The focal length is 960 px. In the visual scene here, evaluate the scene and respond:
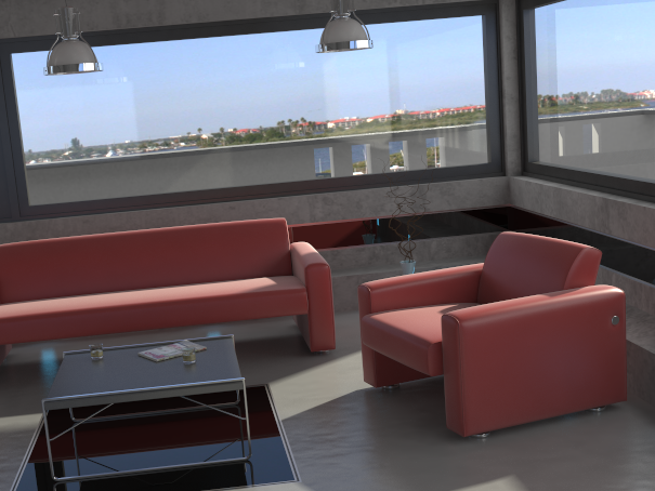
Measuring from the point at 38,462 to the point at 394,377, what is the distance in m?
2.15

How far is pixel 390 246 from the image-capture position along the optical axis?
8.36 m

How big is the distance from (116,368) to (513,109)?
15.0ft

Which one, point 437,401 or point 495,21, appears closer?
point 437,401

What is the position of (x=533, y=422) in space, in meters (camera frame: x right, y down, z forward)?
(1.09, 0.94, 5.18)

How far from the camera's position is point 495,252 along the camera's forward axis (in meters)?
5.91

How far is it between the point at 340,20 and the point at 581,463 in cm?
328

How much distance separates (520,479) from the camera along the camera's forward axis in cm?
445

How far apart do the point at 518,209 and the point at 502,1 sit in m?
1.74

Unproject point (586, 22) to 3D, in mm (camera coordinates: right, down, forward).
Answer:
(1843, -1598, 7080)

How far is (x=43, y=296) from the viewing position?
23.2 feet

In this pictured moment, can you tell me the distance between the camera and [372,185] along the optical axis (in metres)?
8.33

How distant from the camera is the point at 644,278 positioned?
6.13m

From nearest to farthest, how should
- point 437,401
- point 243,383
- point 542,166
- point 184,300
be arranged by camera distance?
point 243,383, point 437,401, point 184,300, point 542,166

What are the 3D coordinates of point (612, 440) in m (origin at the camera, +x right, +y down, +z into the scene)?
(1.41, 0.97, 4.86)

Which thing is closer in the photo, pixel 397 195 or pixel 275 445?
pixel 275 445

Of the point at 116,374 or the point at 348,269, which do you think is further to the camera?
the point at 348,269

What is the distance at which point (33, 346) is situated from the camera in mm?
7561

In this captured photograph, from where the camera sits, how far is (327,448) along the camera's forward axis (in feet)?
16.3

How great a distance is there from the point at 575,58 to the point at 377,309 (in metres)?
2.83

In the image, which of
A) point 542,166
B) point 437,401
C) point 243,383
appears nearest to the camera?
point 243,383

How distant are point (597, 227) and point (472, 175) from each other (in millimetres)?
1869

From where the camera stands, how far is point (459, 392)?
4.88 m
